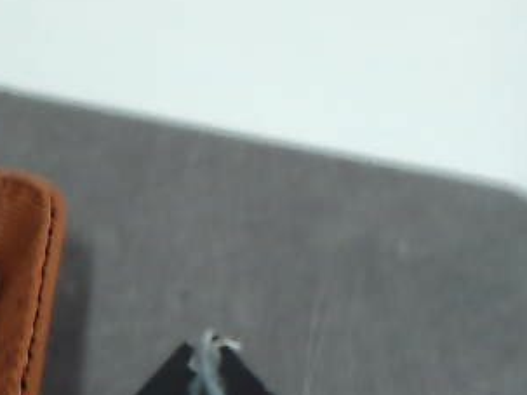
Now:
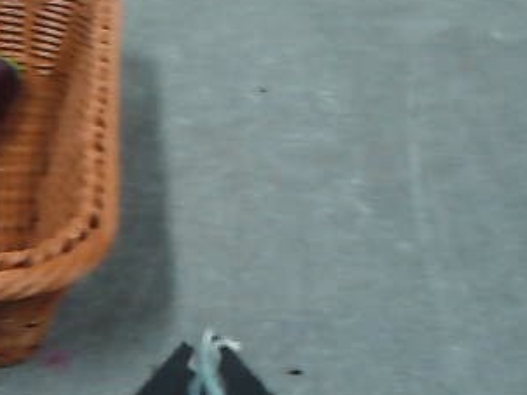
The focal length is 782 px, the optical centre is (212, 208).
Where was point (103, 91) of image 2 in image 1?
[31, 349]
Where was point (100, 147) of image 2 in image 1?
out of view
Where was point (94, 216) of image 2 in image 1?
out of view
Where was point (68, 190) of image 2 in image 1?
out of view
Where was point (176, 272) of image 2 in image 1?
out of view
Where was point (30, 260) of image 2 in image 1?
out of view
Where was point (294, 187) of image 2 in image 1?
out of view
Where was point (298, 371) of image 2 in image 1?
out of view
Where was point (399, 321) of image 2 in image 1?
out of view
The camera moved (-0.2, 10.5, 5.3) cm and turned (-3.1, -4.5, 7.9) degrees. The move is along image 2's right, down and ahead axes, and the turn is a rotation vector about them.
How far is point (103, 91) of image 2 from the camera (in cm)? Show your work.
In image 1: (31, 349)
Lens distortion: small
With the camera's turn undone = (31, 349) rotated by (3.1, 4.5, -7.9) degrees = (113, 323)
Disparity in y = 323 - 91 = 232 px
Pixels from centre = 323 - 208 = 115 px
Depth = (focal length × move down - pixels from centre × move ahead) / disparity = (782 × 10.5 - 115 × 5.3) / 232 = (8211 - 609.5) / 232 = 7601.5 / 232 = 32.8 cm
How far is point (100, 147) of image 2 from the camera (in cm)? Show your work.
In image 1: out of view, so can't triangulate
Depth by eye ≈ 29.1 cm
